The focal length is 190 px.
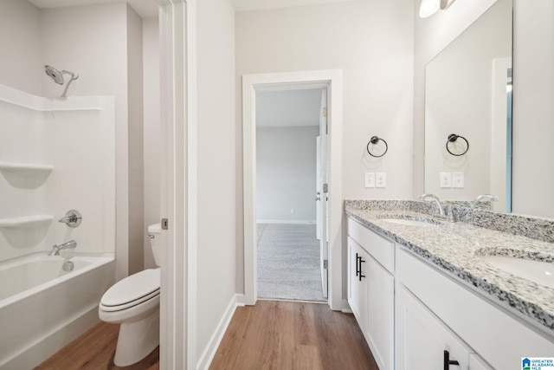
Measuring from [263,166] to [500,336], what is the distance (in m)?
5.03

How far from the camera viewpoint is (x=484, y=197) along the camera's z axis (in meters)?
1.06

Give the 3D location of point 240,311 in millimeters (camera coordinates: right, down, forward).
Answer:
(-324, 1114, 1701)

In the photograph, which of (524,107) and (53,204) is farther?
(53,204)

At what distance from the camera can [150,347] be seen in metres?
1.28

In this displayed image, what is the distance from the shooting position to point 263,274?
2.35 meters

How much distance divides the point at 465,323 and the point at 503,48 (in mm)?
1304

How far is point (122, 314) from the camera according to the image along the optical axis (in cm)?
111

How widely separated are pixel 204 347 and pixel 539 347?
4.59 ft

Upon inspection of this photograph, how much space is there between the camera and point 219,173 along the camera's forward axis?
142 centimetres

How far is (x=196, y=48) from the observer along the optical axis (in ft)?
3.48

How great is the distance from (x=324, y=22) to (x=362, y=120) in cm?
93

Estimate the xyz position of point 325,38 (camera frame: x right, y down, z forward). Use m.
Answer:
(0.44, -1.30, 1.72)

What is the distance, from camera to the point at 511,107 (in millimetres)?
922

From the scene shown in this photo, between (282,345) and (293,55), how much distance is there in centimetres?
231

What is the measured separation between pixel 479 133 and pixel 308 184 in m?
4.13

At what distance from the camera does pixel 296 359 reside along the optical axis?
123cm

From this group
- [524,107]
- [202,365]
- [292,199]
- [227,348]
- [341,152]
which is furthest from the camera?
[292,199]

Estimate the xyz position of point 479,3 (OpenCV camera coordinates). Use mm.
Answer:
(1172, -1054, 1119)

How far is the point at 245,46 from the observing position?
70.2 inches

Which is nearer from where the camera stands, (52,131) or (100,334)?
(100,334)

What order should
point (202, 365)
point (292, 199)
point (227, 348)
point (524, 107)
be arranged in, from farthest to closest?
1. point (292, 199)
2. point (227, 348)
3. point (202, 365)
4. point (524, 107)

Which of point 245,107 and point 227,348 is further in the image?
point 245,107
